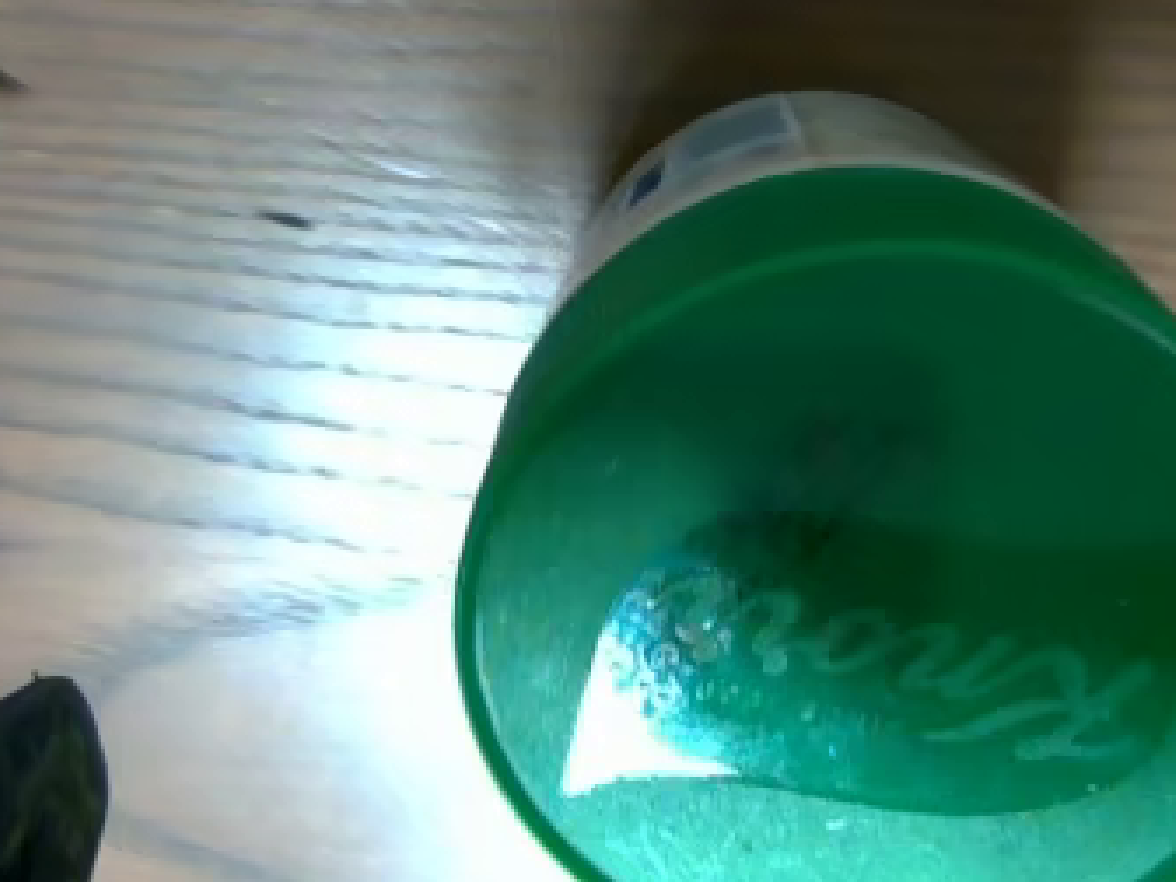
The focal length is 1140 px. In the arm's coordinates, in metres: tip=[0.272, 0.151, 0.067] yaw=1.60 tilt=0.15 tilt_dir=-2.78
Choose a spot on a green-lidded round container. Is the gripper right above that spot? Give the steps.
Green-lidded round container: pixel (890, 568)
Going straight down, the gripper lands at: (648, 769)
Gap right in the image ≈ 0.018 m
Gap up in the image ≈ 0.022 m
Image right, in the arm's axes = (cos(yaw), sin(yaw)) = (cos(1.60), sin(1.60)) = (-0.029, 1.000)
Image up, in the arm's axes = (-sin(yaw), cos(yaw)) = (-1.000, -0.029)
Move = gap right × image right + gap up × image up = 0.018 × (-0.029, 1.000) + 0.022 × (-1.000, -0.029) = (-0.023, 0.017) m
Target = tip + move = (0.272, 0.151) + (-0.023, 0.017) = (0.249, 0.168) m
Distance to move = √((-0.023)² + 0.017²) = 0.029 m
Lined up (within 0.02 m)? 0.029 ≥ 0.02, so no
